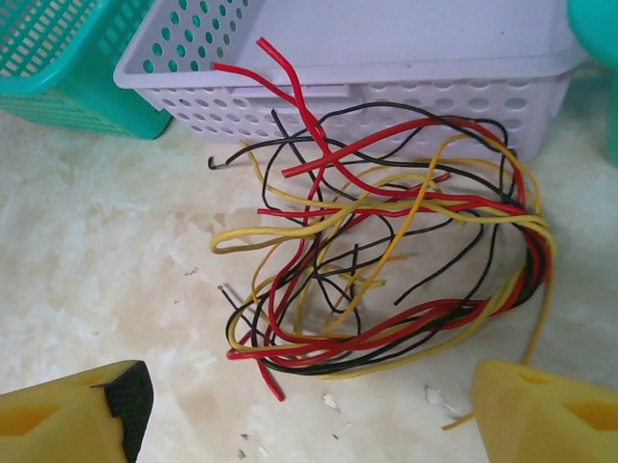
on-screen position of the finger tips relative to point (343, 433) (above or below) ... above
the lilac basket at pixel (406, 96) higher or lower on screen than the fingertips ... higher
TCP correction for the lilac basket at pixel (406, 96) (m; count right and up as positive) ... [0.045, 0.054]
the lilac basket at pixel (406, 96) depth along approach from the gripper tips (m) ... 0.119
